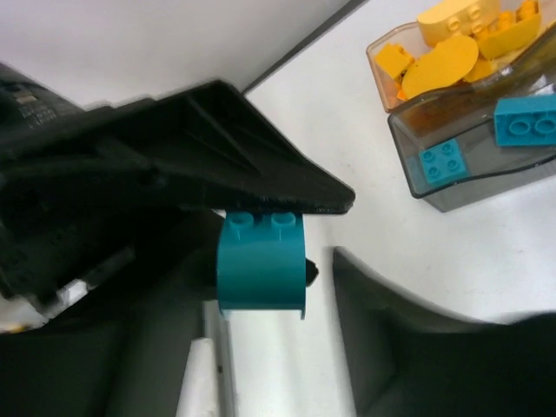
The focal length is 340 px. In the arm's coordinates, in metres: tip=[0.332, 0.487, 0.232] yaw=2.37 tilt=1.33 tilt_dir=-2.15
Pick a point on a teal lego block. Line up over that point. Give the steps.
Teal lego block: pixel (443, 161)
Spot straight below the gripper: (414, 301)
Error right in the image ≈ 0.052 m
Error up in the image ≈ 0.109 m
Image right, in the arm's axes = (cos(yaw), sin(yaw)) = (cos(2.37), sin(2.37)) = (-0.717, 0.697)
Image up, in the arm's axes = (-sin(yaw), cos(yaw)) = (-0.697, -0.717)
Move = error right × image right + error up × image up = 0.052 × (-0.717, 0.697) + 0.109 × (-0.697, -0.717) = (-0.113, -0.042) m
Goal = tip + move = (0.332, 0.487) + (-0.113, -0.042) = (0.219, 0.445) m
Length of the move = √((-0.113)² + (-0.042)²) = 0.121 m
Lined up to begin with (within 0.02 m)? 0.121 ≥ 0.02, so no
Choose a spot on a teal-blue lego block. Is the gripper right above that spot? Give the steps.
Teal-blue lego block: pixel (524, 119)
Spot straight below the gripper: (414, 301)
Error right in the image ≈ 0.112 m
Error up in the image ≈ 0.117 m
Image right, in the arm's axes = (cos(yaw), sin(yaw)) = (cos(2.37), sin(2.37)) = (-0.717, 0.697)
Image up, in the arm's axes = (-sin(yaw), cos(yaw)) = (-0.697, -0.717)
Move = error right × image right + error up × image up = 0.112 × (-0.717, 0.697) + 0.117 × (-0.697, -0.717) = (-0.162, -0.006) m
Goal = tip + move = (0.332, 0.487) + (-0.162, -0.006) = (0.170, 0.481) m
Length of the move = √((-0.162)² + (-0.006)²) = 0.162 m
Lined up (within 0.02 m)? 0.162 ≥ 0.02, so no
